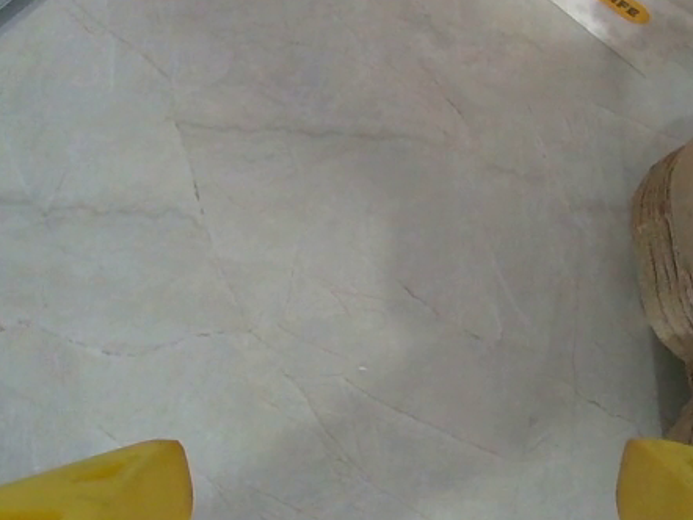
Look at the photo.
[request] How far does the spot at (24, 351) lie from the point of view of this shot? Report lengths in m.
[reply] 0.286
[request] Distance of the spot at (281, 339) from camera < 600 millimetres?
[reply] Yes.
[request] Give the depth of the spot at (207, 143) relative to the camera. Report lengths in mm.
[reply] 312
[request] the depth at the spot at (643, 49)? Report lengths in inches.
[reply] 12.8
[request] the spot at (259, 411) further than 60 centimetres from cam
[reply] No.
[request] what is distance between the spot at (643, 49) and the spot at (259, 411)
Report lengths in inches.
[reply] 11.0
